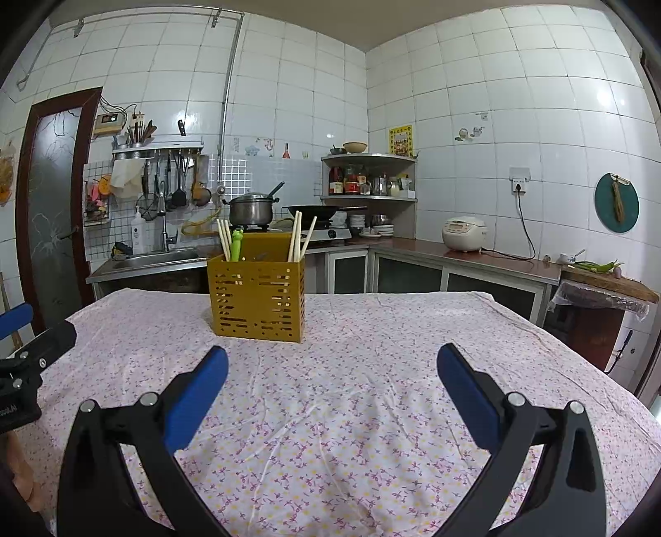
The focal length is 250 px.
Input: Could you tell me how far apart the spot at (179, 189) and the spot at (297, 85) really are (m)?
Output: About 1.26 m.
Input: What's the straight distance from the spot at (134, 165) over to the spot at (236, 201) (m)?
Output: About 0.67 m.
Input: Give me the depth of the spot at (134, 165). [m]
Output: About 1.01 m.
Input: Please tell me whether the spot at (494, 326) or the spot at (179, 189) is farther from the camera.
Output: The spot at (179, 189).
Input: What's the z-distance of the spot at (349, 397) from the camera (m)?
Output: About 0.27 m.
